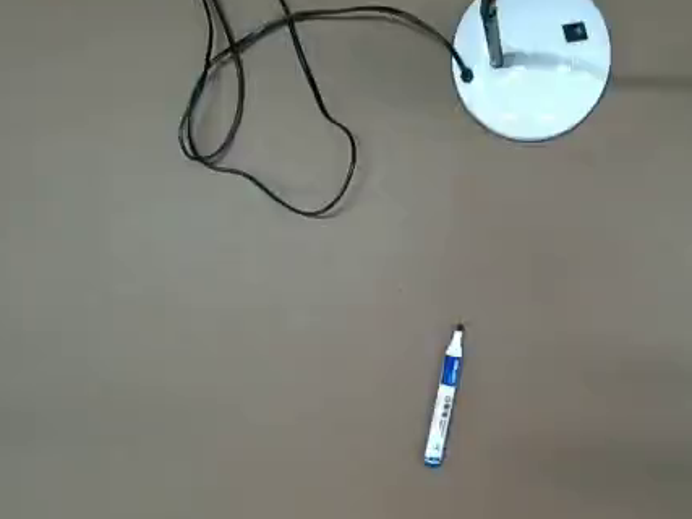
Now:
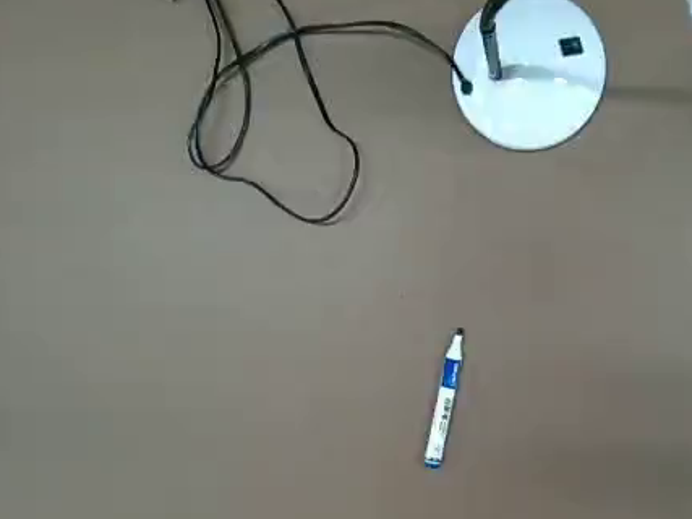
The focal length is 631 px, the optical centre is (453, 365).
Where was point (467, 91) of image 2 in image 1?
[467, 79]
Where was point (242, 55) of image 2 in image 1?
[235, 42]
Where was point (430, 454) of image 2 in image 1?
[430, 453]
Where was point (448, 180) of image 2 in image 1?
[447, 172]
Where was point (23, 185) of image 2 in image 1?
[11, 177]
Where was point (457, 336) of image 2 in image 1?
[458, 332]
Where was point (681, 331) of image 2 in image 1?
[687, 327]
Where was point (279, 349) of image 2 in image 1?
[275, 346]
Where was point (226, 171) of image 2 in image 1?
[219, 162]
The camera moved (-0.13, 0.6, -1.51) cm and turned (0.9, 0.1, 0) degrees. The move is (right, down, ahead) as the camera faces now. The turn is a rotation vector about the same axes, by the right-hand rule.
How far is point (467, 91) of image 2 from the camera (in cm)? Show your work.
In image 1: (467, 79)
Lens distortion: small
Corrected for the turn = (467, 79) rotated by (-0.9, -0.1, 0) degrees = (466, 91)
Disparity in x = 466 - 467 = -1 px, too small to triangulate
Depth: about 57.4 cm
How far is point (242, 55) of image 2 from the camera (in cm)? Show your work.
In image 1: (235, 42)
Lens distortion: small
Corrected for the turn = (235, 42) rotated by (-0.9, -0.1, 0) degrees = (235, 54)
Disparity in x = 235 - 242 = -7 px, too small to triangulate
Depth: about 58.9 cm
